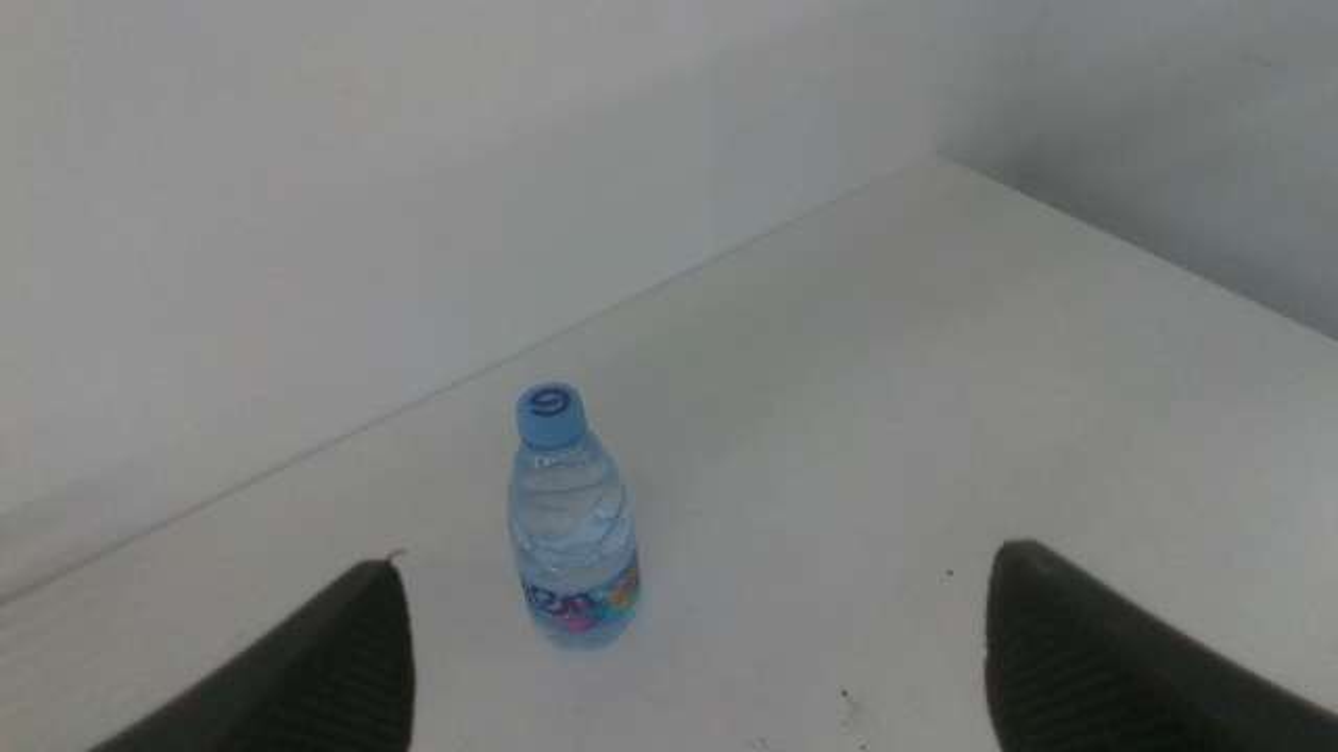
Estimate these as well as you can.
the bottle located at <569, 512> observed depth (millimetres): 456
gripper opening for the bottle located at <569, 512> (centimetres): 6.1
